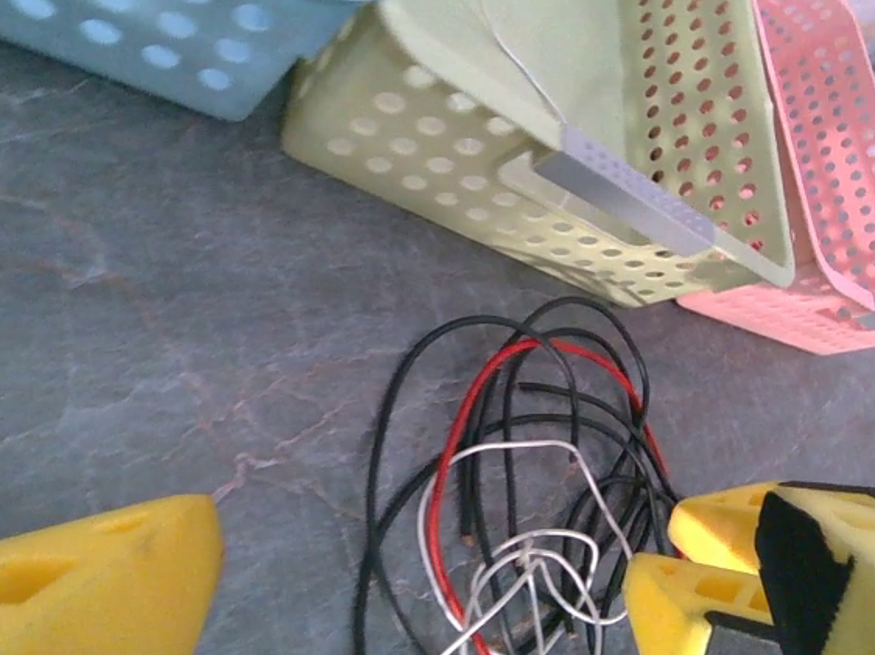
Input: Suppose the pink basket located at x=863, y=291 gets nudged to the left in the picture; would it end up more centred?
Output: yes
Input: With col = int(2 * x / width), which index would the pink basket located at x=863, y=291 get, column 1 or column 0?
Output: column 1
